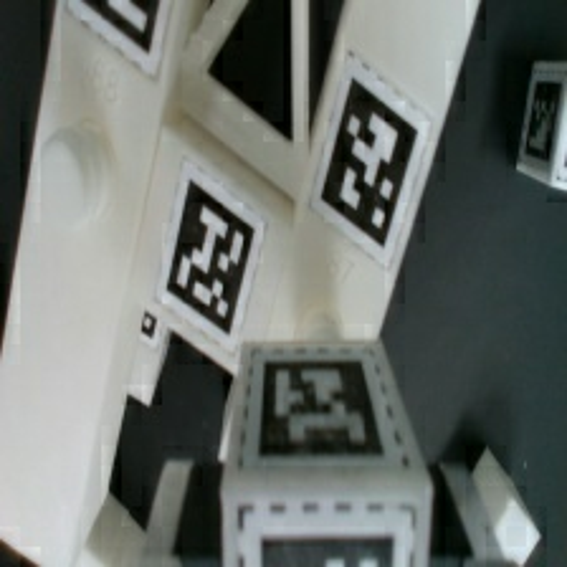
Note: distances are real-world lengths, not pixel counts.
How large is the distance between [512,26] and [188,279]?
17.4 centimetres

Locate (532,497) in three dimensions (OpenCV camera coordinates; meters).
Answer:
(0.145, 0.072, 0.237)

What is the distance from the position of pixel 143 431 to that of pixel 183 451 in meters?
0.024

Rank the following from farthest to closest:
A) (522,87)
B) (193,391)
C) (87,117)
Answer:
(193,391) > (522,87) > (87,117)

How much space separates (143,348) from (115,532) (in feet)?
0.255

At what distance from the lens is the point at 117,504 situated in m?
0.236

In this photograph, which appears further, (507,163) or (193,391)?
(193,391)

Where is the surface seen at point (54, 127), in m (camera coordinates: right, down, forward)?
(-0.061, -0.022, 0.105)

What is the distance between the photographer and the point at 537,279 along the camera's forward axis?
215 millimetres

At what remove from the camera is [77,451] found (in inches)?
4.71

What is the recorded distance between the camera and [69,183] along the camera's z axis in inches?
3.69

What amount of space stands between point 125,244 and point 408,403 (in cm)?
17.1

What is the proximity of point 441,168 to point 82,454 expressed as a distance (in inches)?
6.95

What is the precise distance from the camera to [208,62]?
11.7cm

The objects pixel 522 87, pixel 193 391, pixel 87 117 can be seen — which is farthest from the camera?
pixel 193 391

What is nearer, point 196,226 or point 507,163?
point 196,226

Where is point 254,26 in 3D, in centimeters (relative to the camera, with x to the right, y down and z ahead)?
(-1.7, -7.0, 19.8)

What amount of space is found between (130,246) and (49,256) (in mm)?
22

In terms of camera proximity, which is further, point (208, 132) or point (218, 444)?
point (218, 444)

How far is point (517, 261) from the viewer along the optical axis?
214mm

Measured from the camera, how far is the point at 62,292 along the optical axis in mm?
112

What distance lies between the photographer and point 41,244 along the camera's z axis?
11.0 centimetres

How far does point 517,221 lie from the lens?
211 millimetres
